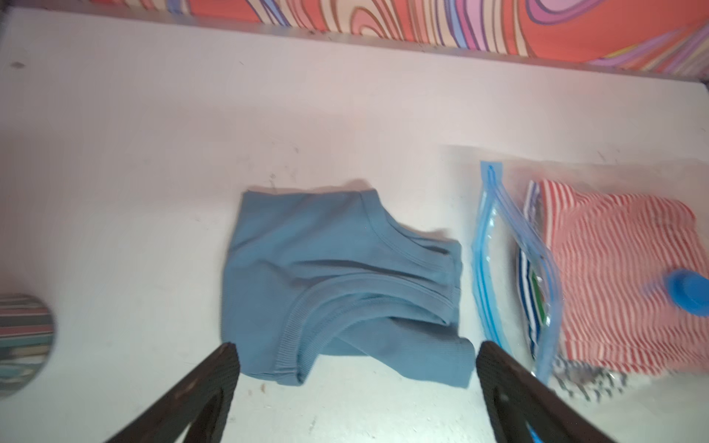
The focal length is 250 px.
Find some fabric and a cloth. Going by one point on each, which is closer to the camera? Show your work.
Fabric: at (621, 239), depth ≈ 32.4 cm
Cloth: at (338, 283), depth ≈ 25.1 cm
Comparison: 25.1 < 32.4
Closer to the camera: cloth
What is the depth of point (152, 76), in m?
0.302
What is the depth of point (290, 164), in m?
0.303
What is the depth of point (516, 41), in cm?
41.7
